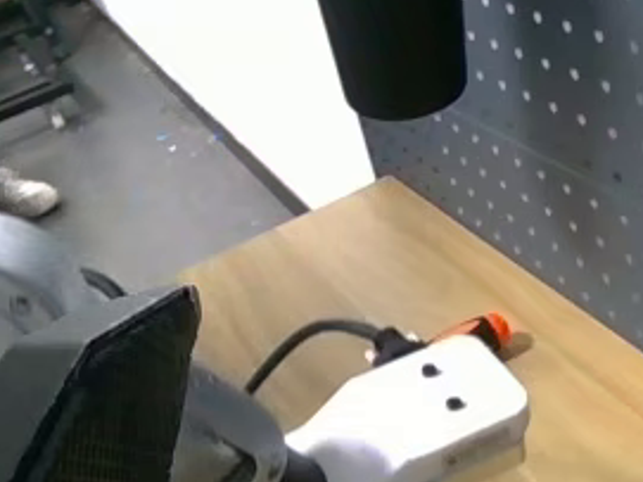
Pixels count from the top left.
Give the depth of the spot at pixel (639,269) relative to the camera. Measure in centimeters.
46.6 cm
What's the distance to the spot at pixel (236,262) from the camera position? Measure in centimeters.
72.3 cm
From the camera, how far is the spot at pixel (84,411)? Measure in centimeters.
7.5 cm
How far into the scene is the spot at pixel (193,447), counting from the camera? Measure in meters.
0.253 m
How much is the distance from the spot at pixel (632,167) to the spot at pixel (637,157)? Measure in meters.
0.008 m
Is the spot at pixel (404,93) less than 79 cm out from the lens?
yes
